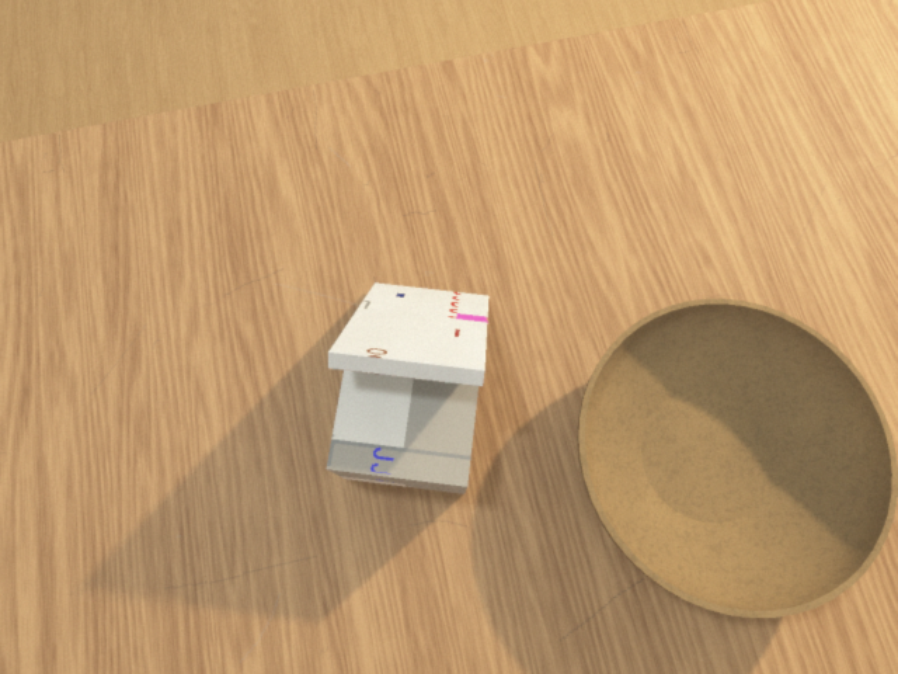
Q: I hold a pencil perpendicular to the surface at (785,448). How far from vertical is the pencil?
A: 22°
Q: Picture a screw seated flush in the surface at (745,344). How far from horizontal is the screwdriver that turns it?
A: 51°
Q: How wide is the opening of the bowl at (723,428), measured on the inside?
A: 125 mm
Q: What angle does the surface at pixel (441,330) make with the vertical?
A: 39°
